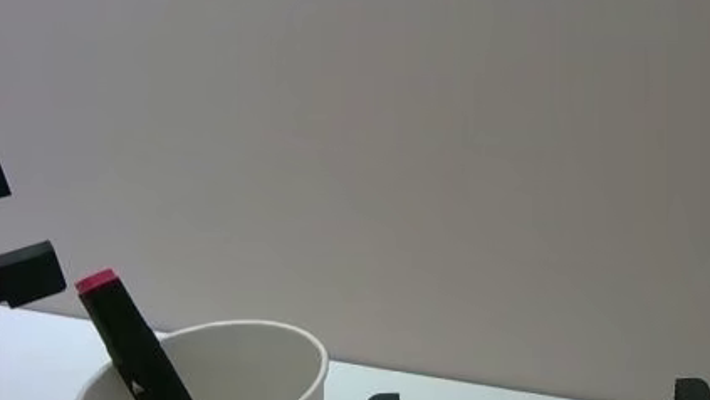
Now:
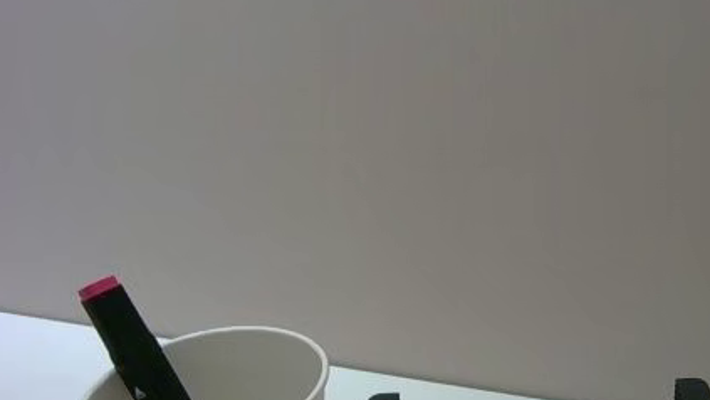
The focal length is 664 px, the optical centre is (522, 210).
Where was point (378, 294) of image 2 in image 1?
[378, 290]
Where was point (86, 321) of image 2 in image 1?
[84, 315]
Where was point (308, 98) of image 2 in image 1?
[308, 91]
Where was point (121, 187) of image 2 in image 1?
[120, 180]
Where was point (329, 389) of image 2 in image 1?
[328, 384]
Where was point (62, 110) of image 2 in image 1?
[61, 102]
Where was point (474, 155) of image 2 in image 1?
[475, 150]
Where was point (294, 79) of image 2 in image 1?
[294, 73]
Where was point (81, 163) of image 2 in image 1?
[79, 156]
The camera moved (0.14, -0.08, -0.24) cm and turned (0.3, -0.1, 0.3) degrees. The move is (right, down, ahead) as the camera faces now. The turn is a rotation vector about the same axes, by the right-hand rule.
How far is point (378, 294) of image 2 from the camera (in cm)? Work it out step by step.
Match in image 1: (378, 290)
Lens distortion: small
With the camera's turn undone = (378, 290) rotated by (-0.3, 0.1, -0.3) degrees = (380, 294)
Parallax in x = 380 - 378 = 2 px, too small to triangulate
Depth ≈ 45.4 cm
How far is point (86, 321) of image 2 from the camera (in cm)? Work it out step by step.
Match in image 1: (84, 315)
Lens distortion: small
With the camera's turn undone = (84, 315) rotated by (-0.3, 0.1, -0.3) degrees = (86, 321)
Parallax in x = 86 - 86 = 0 px, too small to triangulate
Depth ≈ 53.3 cm
